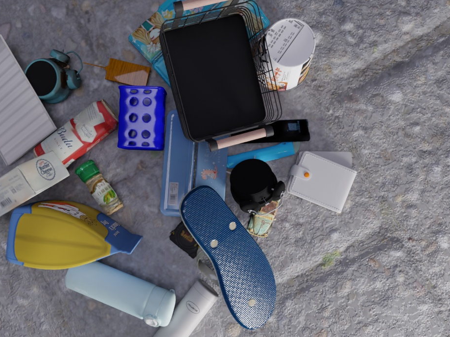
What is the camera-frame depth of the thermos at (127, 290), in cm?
83.4
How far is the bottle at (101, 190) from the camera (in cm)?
86.6
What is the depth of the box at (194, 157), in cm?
85.5
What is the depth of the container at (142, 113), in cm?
84.7
